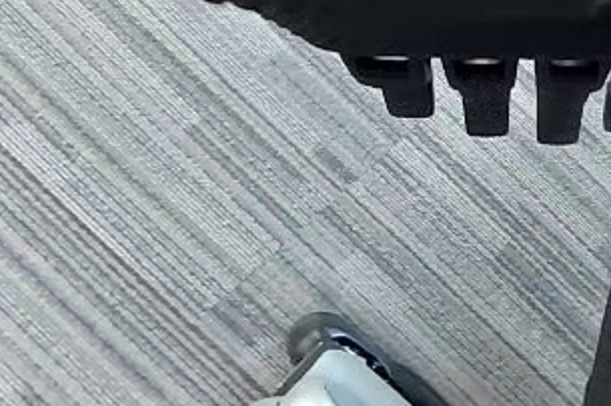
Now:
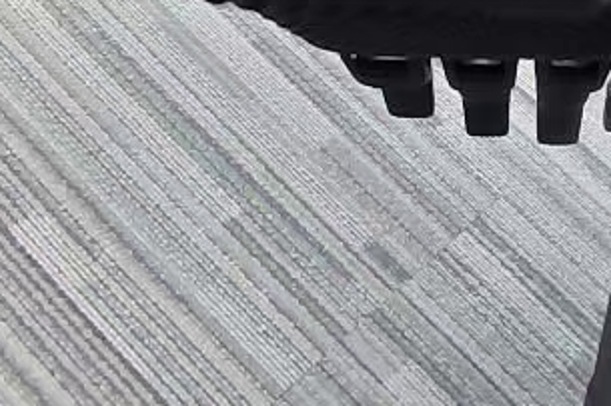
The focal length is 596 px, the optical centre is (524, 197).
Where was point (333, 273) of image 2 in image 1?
[287, 174]
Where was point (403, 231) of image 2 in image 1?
[349, 137]
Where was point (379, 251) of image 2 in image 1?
[327, 155]
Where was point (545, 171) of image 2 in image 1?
hidden
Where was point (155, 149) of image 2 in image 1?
[117, 61]
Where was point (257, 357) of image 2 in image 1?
[223, 245]
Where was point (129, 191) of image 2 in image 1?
[97, 100]
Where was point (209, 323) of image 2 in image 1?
[179, 217]
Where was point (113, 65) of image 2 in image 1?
out of view
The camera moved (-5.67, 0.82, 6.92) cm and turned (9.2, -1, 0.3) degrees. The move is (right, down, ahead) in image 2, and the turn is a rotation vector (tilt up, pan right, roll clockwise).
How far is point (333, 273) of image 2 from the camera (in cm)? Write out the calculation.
Same point in image 1: (287, 174)
Lens distortion: small
Without the rotation = (287, 174) rotated by (-9.2, 1, -0.3) degrees = (298, 271)
Parallax in x = 298 - 333 = -35 px
Pixels from centre = 298 - 524 = -226 px
Depth = (focal length · move right - pixels from centre · move ahead) / parallax = (596 · (-5.67) - (-226) · 6.92) / (-35) = (-3379.32 - (-1563.92)) / (-35) = -1815.4 / (-35) = 51.9 cm
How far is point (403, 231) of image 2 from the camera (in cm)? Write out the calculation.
Same point in image 1: (349, 137)
Lens distortion: small
Without the rotation = (349, 137) rotated by (-9.2, 1, -0.3) degrees = (361, 234)
Parallax in x = 361 - 403 = -42 px
Pixels from centre = 361 - 524 = -163 px
Depth = (focal length · move right - pixels from centre · move ahead) / parallax = (596 · (-5.67) - (-163) · 6.92) / (-42) = (-3379.32 - (-1127.96)) / (-42) = -2251.36 / (-42) = 53.6 cm
